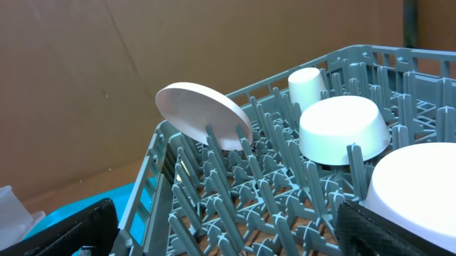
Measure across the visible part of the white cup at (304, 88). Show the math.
Actual size ≈ 6.2 cm
Endpoints: (290, 95), (323, 80)
Size in pixels = √((323 − 290)² + (95 − 80)²) = 36 px
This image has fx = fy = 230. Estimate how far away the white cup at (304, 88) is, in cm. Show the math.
Distance = focal length × actual size ÷ size in pixels = 230 × 6.2 ÷ 36 = 39.6 cm
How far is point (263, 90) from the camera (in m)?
0.536
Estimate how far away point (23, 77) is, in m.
0.548
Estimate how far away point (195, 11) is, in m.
0.519
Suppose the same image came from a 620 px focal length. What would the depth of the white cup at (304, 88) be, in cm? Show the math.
Distance = focal length × actual size ÷ size in pixels = 620 × 6.2 ÷ 36 = 106.8 cm
